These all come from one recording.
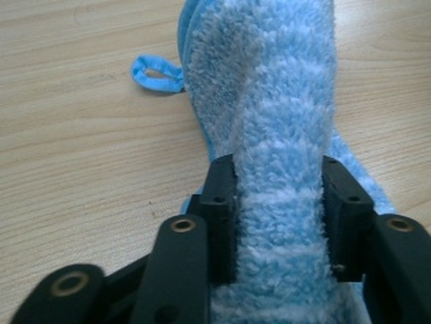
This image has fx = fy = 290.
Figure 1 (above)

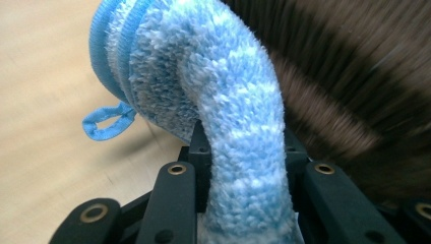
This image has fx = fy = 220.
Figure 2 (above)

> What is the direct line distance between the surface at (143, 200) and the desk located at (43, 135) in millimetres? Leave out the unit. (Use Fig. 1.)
72
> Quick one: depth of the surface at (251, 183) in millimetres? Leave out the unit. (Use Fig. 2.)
68
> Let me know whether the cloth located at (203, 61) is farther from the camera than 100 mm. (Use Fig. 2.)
No
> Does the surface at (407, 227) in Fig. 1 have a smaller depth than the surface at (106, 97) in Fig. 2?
Yes
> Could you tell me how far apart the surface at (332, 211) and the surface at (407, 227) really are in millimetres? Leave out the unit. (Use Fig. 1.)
18
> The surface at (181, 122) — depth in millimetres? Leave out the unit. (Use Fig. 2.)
101
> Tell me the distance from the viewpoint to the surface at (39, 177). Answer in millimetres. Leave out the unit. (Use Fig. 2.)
156
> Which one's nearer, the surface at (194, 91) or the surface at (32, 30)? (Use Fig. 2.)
surface at (194, 91)
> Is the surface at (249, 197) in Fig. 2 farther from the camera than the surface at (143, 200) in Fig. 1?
No
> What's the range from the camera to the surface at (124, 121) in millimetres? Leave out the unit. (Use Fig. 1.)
170
